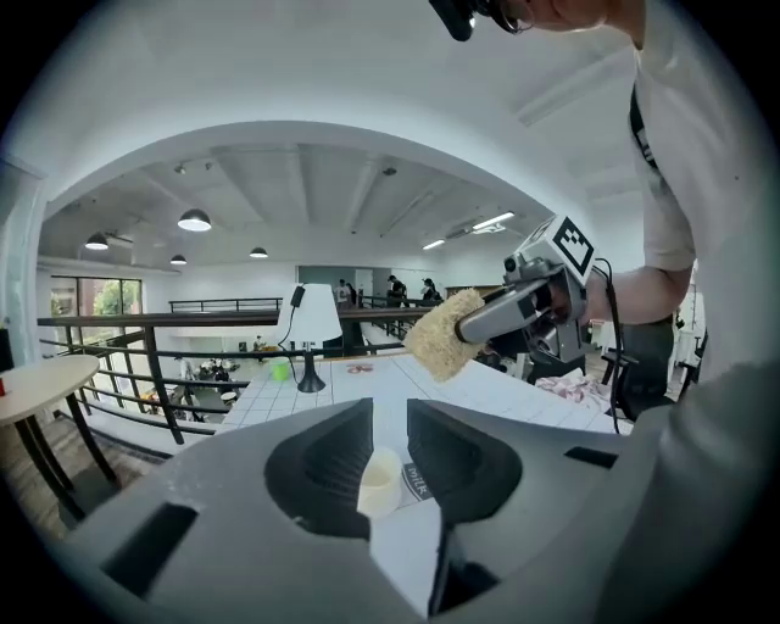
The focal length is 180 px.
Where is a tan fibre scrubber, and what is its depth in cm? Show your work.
Location: (432, 341)
Edge pixels: (431, 310), (475, 356)
Size in the image = sqrt((475 - 431)^2 + (356 - 310)^2) = 64 px
True size: about 6.8 cm
Depth = focal length * true size / size in the image = 180 * 6.8 / 64 = 19.1 cm
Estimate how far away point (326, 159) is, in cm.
285.8
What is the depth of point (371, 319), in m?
1.102
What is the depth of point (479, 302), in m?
0.185
